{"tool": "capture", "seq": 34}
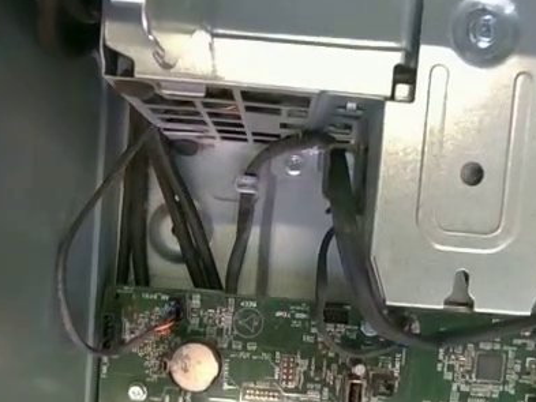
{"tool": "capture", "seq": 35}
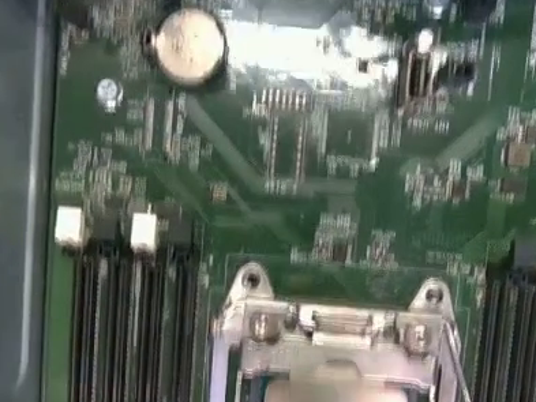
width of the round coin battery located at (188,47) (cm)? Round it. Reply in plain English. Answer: Roughly 2 centimeters.
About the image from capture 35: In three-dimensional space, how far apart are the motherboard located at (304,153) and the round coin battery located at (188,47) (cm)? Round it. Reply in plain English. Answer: Best guess: 5 centimeters.
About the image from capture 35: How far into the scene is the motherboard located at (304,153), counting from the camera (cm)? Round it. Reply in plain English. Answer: About 16 centimeters from the camera.
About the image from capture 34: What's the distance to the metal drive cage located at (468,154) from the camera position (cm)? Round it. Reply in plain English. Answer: 14 centimeters from the camera.
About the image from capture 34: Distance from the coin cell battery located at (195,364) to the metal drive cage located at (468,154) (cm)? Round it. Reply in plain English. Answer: About 14 centimeters.
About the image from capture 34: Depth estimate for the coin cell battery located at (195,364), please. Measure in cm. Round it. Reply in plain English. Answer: 22 centimeters, roughly.
